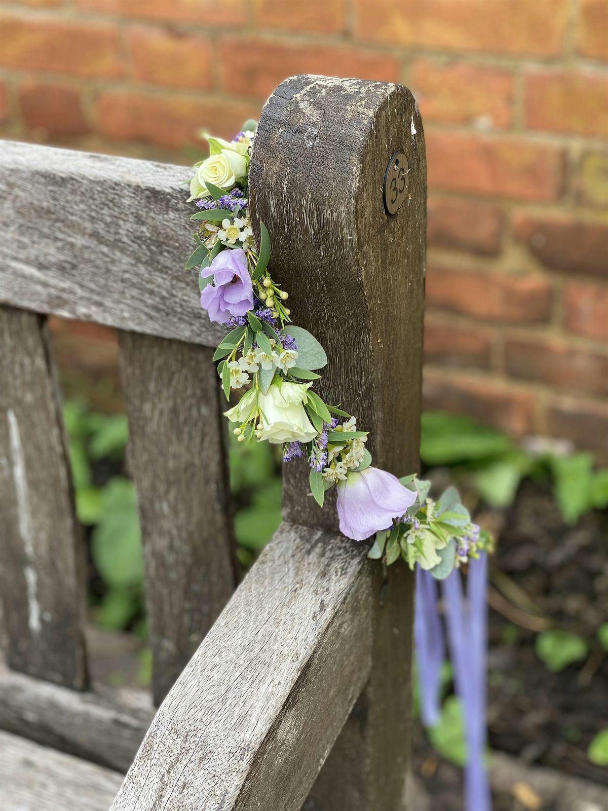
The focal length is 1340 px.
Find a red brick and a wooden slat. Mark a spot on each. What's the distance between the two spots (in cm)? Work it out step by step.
Red brick: at (295, 61), depth ~ 132.4 cm
Wooden slat: at (178, 494), depth ~ 87.4 cm
Difference across the image ~ 40.5 cm
Depth difference = 132.4 - 87.4 = 45.0 cm
Straight-line distance = sqrt(difference across the image**2 + depth difference**2) = sqrt(40.5**2 + 45.0**2) = 60.5 cm
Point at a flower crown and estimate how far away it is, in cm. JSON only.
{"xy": [293, 379], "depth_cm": 72.3}
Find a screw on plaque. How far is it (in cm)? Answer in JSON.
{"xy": [395, 182], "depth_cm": 71.5}
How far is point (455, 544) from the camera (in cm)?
79.8
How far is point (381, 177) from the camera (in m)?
0.70
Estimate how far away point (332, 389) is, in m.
0.76
